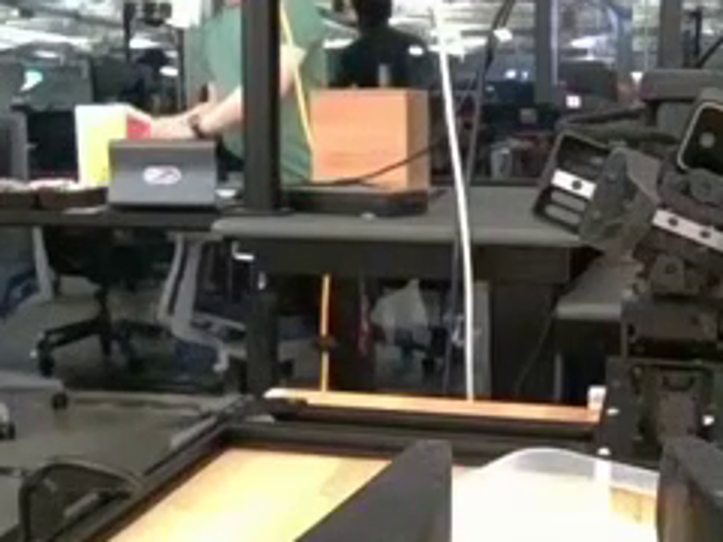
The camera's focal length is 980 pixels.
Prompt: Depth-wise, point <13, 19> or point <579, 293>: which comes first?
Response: The closer one is point <579, 293>.

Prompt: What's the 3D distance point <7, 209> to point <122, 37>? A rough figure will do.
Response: Approximately 5 feet.

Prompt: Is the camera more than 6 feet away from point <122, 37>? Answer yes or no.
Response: yes

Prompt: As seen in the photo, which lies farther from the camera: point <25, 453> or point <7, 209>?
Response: It's point <25, 453>.

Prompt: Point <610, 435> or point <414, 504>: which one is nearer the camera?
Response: Should be point <414, 504>.

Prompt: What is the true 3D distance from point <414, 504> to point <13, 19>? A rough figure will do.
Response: Best guess: 13 feet.

